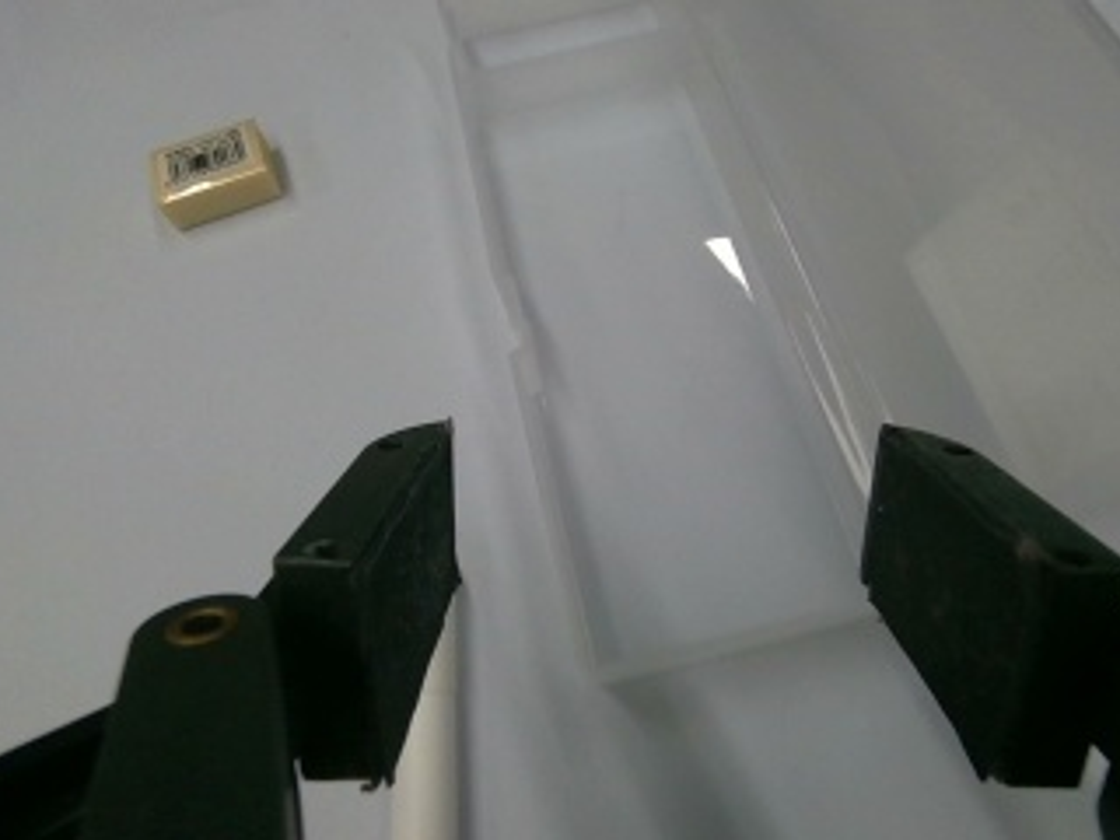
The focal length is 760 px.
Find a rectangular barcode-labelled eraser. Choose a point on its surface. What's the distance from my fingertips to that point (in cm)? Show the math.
Where the fingertips would meet: at (647, 464), depth ~ 11.2 cm
Rectangular barcode-labelled eraser: at (215, 176), depth ~ 21.7 cm
Ahead = object depth - fingertip depth = 21.7 - 11.2 = 10.5 cm
Right of the fingertips ~ -11.5 cm
Down from the fingertips ~ -7.6 cm
Straight-line distance = sqrt(ahead**2 + right**2 + down**2) = sqrt(10.5**2 + (-11.5)**2 + (-7.6)**2) = 17.3 cm
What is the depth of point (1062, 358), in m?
0.12
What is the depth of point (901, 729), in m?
0.15
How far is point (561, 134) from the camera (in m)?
0.23
